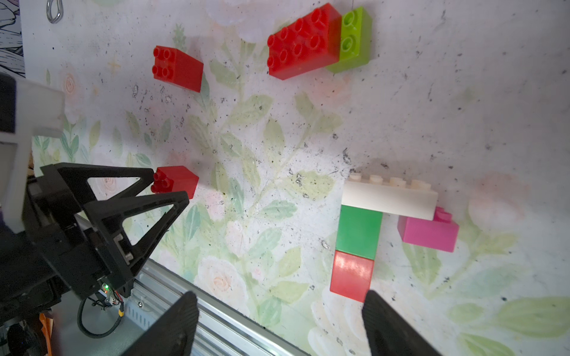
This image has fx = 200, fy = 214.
To reach the pink brick located at (434, 234), the hand has to go right.
The sideways correction needed to align the end effector with the green brick located at (359, 221) is 63 millimeters to the right.
The remaining forward travel before the fingers are even with the green brick located at (359, 221) is 71 millimeters.
